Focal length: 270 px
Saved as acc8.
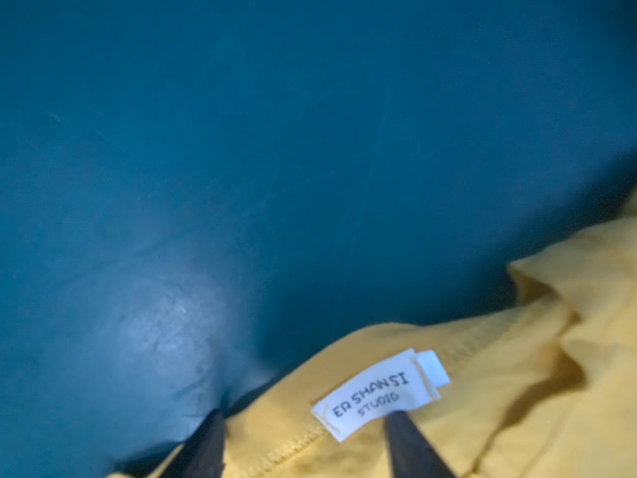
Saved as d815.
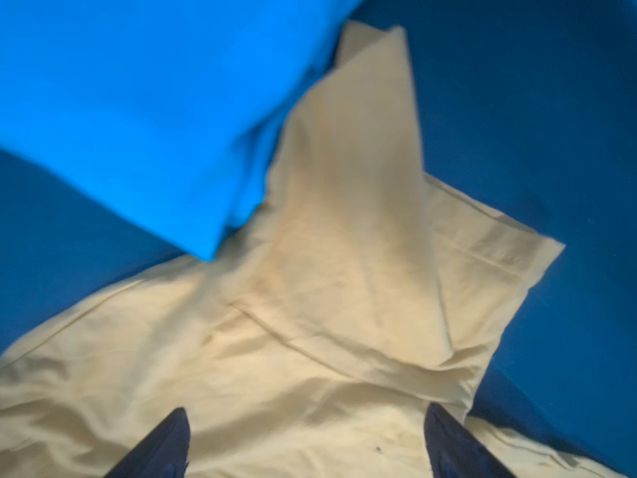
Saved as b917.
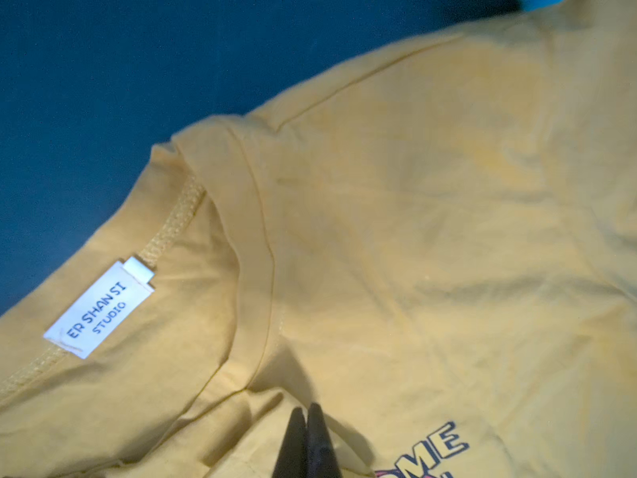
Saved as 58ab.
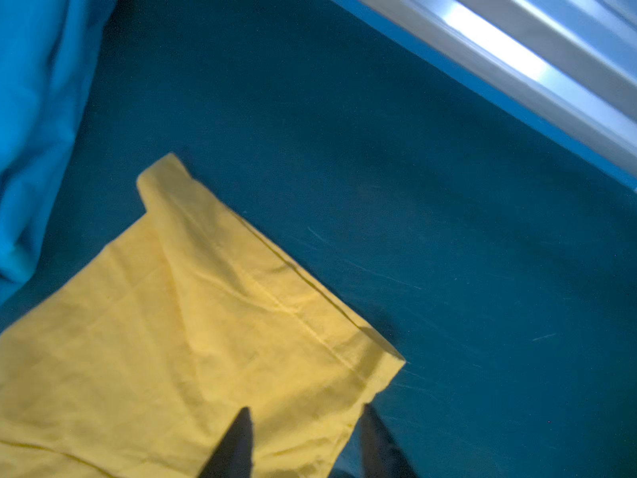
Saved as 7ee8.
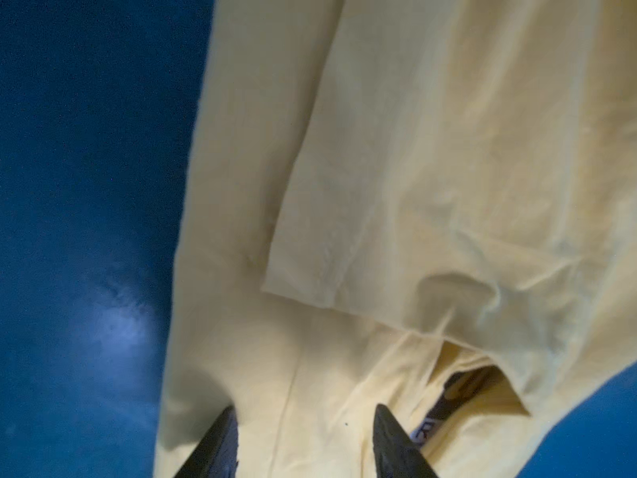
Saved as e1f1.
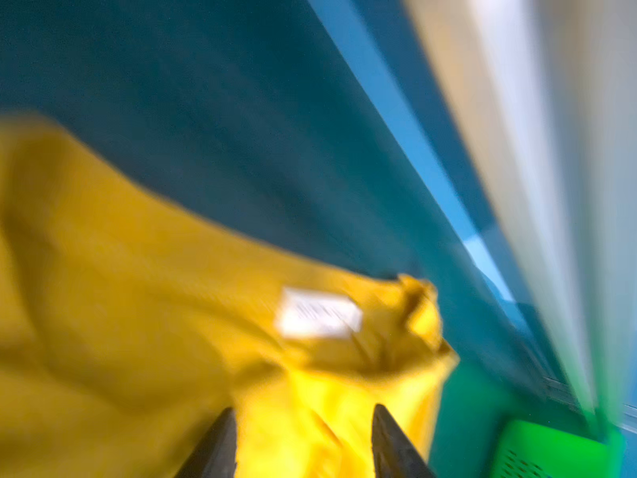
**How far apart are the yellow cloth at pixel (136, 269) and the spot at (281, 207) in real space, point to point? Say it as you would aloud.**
fifty-four millimetres

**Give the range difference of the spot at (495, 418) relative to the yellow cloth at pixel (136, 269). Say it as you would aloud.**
two hundred thirty-five millimetres

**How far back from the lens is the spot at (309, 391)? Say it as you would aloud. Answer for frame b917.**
one hundred thirty-two millimetres

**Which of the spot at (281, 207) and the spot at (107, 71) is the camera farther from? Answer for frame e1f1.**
the spot at (281, 207)

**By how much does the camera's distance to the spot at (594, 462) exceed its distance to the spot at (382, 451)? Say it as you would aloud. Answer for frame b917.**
fifty-one millimetres

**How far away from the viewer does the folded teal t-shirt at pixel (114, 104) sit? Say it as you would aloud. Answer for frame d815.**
ninety-eight millimetres

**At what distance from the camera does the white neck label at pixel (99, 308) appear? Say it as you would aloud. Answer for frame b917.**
one hundred two millimetres

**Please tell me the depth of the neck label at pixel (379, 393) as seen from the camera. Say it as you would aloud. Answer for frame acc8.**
eighty-four millimetres

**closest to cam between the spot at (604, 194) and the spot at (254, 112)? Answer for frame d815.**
the spot at (254, 112)

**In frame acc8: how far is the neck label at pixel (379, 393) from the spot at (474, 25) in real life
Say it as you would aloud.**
one hundred ten millimetres

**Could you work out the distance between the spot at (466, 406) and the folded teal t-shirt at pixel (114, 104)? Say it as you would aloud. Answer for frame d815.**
two hundred thirty-three millimetres

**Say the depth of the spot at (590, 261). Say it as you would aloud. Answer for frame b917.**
one hundred fifty-eight millimetres

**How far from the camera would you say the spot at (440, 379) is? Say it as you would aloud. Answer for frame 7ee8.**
one hundred seventeen millimetres

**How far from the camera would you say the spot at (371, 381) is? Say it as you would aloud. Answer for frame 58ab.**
one hundred seventy-six millimetres

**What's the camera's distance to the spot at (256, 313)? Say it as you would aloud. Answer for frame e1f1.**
one hundred millimetres

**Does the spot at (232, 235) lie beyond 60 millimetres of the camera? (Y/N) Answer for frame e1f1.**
Y

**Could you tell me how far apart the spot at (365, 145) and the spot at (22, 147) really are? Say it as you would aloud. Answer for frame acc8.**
one hundred seven millimetres

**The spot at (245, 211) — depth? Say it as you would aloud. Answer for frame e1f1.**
ninety-eight millimetres

